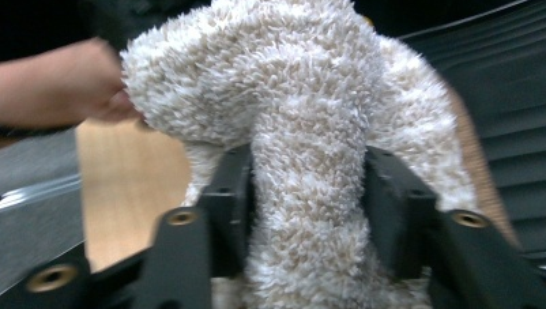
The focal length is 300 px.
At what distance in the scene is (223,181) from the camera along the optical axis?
0.265 ft

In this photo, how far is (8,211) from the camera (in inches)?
41.94

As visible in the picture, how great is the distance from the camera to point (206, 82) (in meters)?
0.094

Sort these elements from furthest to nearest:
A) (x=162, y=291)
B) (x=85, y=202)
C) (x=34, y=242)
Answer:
(x=34, y=242) → (x=85, y=202) → (x=162, y=291)

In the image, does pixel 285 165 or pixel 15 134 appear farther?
pixel 15 134

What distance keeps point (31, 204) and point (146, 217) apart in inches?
43.31

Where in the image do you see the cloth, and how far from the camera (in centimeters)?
(296,74), 8.9 centimeters

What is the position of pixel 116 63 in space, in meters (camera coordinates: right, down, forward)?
(-0.118, -0.069, 0.225)

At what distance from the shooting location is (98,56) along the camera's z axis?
22.8 centimetres

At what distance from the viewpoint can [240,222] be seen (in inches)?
3.01

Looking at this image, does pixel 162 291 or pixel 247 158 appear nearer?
pixel 162 291

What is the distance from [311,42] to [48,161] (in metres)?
1.517

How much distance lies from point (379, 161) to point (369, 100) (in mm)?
20

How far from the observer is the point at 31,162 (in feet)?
4.115

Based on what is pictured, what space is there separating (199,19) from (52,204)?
1279 millimetres

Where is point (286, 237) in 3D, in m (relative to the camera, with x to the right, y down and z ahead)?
(0.004, 0.023, 0.081)

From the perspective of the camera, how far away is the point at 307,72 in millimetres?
89

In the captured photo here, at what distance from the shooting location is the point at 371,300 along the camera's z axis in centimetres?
8.3
